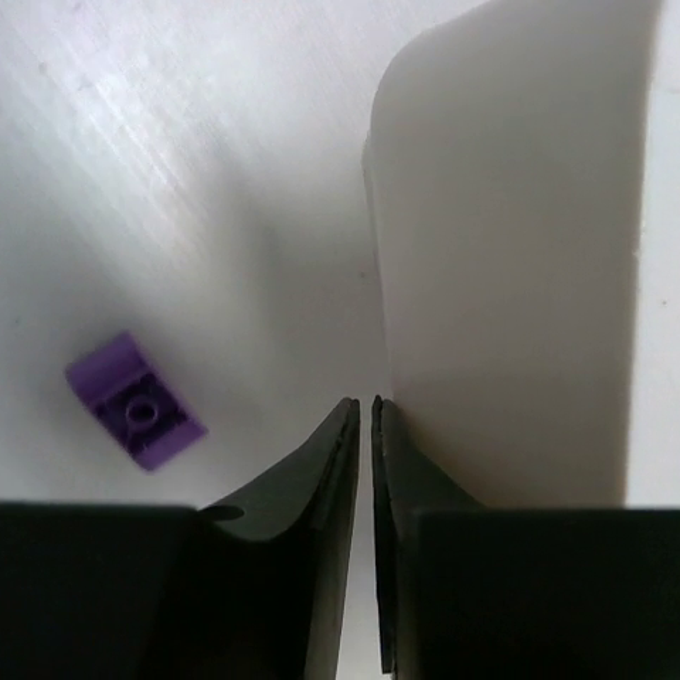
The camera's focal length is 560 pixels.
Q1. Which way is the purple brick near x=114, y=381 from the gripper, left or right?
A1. left

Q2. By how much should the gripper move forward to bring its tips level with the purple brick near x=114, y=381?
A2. 5.5 cm

